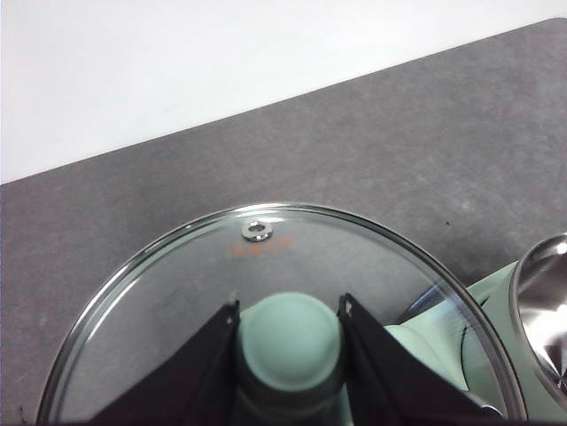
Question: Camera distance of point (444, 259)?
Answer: 0.443 meters.

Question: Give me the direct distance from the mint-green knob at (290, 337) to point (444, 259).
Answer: 0.380 meters.

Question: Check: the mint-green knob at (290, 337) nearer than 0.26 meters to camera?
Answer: Yes.

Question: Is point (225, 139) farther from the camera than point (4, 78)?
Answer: Yes.

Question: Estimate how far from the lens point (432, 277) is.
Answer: 0.162 meters.

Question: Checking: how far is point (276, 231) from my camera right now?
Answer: 0.172 meters.

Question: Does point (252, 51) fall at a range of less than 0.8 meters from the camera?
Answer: Yes.

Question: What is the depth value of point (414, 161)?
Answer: 0.533 meters.

